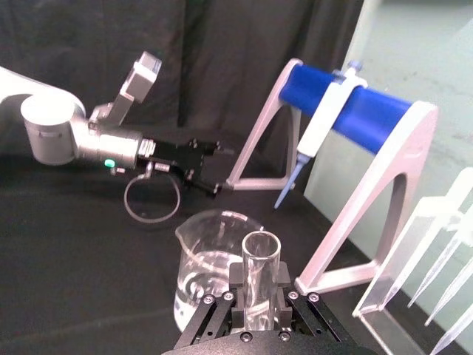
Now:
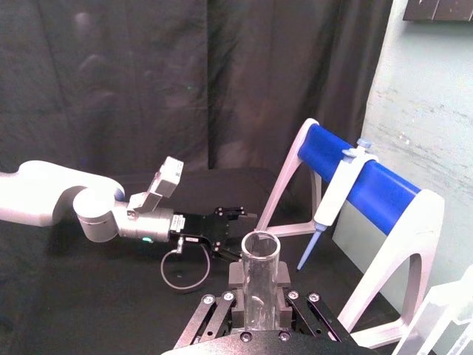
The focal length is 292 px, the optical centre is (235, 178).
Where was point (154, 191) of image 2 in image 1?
[124, 91]
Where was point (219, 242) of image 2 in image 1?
[193, 170]
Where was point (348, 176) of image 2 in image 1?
[337, 100]
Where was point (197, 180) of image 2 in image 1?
[165, 135]
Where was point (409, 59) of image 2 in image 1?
[386, 28]
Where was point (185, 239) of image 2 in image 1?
[154, 165]
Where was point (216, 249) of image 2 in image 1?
[189, 178]
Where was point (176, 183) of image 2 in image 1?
[151, 80]
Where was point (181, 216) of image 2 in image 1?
[151, 141]
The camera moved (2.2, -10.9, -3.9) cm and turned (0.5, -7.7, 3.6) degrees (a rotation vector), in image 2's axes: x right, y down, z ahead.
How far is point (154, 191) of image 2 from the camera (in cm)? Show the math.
In image 1: (124, 91)
Lens distortion: small
Without the rotation = (124, 91) rotated by (-0.5, 7.7, -3.6) degrees = (162, 103)
Parallax in y = 103 - 191 = -88 px
Pixels from centre = 103 - 178 = -75 px
Depth = (focal length * move down - pixels from centre * move ahead) / parallax = (292 * (-10.9) - (-75) * (-3.9)) / (-88) = (-3182.8 - 292.5) / (-88) = -3475.3 / (-88) = 39.5 cm
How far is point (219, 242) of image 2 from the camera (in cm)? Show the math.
In image 1: (193, 170)
Lens distortion: small
Without the rotation = (193, 170) rotated by (-0.5, 7.7, -3.6) degrees = (232, 174)
Parallax in y = 174 - 242 = -68 px
Pixels from centre = 174 - 178 = -4 px
Depth = (focal length * move down - pixels from centre * move ahead) / parallax = (292 * (-10.9) - (-4) * (-3.9)) / (-68) = (-3182.8 - 15.6) / (-68) = -3198.4 / (-68) = 47.0 cm
